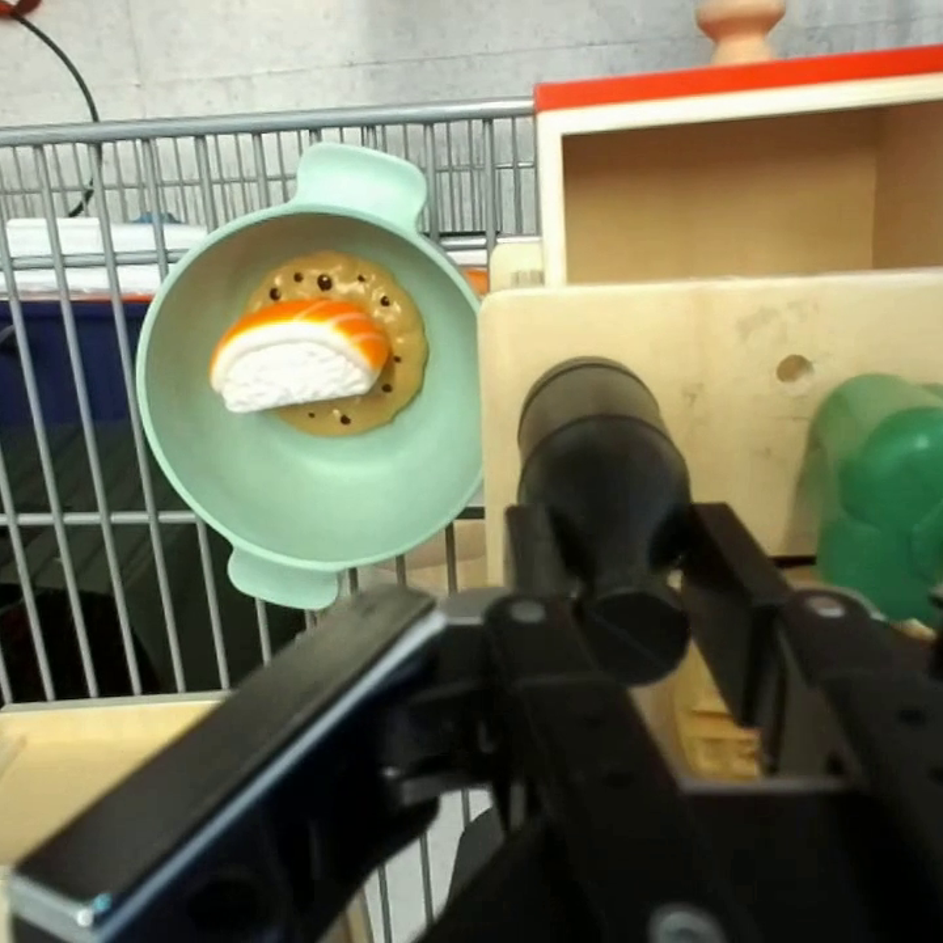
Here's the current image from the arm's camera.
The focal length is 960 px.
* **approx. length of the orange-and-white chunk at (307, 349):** 57 mm.
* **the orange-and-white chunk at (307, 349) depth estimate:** 304 mm.
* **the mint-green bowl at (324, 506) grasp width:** 118 mm.
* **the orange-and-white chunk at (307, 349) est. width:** 32 mm.
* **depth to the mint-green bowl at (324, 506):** 344 mm.
